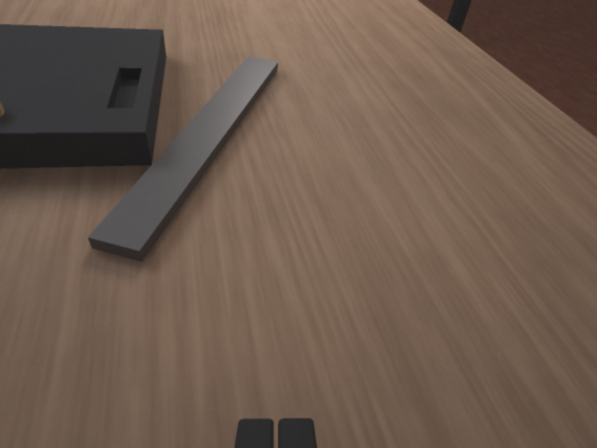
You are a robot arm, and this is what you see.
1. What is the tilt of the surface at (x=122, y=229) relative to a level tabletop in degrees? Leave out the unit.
0
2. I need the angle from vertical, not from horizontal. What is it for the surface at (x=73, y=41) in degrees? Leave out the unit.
90
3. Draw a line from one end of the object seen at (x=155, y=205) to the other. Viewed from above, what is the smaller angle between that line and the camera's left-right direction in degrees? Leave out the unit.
76
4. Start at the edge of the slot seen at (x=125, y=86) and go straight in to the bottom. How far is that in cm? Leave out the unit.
0.8
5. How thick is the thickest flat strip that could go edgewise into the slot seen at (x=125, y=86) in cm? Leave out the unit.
1.4
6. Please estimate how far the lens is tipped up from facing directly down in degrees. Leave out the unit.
46
